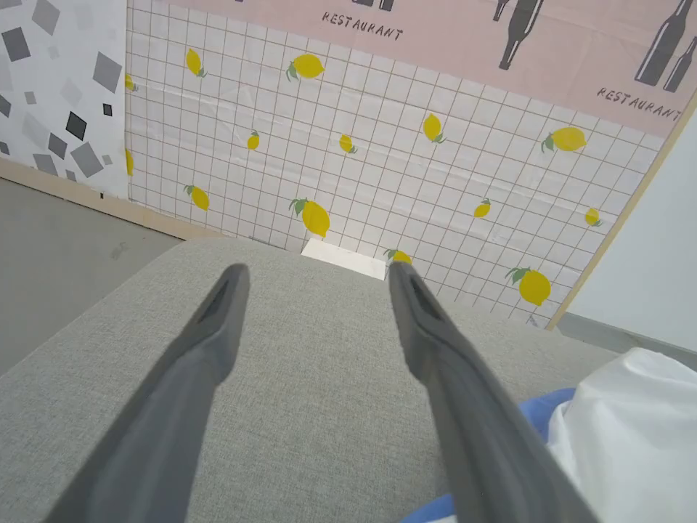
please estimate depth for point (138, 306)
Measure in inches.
That's 12.2 in.

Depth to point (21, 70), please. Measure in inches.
I'd estimate 34.2 in.

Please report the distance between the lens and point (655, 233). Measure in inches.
That's 41.8 in.

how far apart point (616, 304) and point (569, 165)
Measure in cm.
Estimated: 58.6 cm.

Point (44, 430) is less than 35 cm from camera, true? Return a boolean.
true

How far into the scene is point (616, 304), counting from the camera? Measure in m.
Close to 1.176 m.

